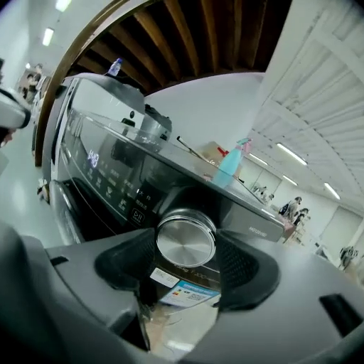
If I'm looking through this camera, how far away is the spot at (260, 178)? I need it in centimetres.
Its depth is about 592.6 cm.
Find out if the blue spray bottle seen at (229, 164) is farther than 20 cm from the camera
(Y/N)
Y
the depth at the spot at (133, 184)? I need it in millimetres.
118 mm.
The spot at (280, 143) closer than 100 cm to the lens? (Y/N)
N
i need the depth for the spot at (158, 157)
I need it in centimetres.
It's about 11.9 cm away.
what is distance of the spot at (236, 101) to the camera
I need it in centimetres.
124.4 cm, roughly.
